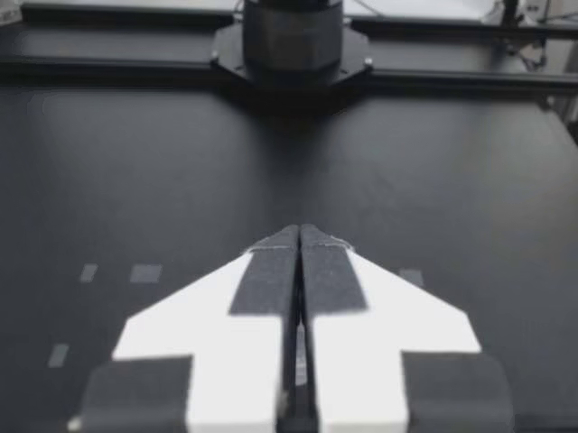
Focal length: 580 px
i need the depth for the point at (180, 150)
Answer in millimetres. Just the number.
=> 602
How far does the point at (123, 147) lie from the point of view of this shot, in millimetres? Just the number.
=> 603
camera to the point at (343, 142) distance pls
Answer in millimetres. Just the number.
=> 624
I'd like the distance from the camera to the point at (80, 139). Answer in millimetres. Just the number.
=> 611
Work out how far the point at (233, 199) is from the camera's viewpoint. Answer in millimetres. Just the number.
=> 543
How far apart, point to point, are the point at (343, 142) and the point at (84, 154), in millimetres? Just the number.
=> 270
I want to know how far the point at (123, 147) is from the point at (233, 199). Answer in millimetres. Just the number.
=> 148
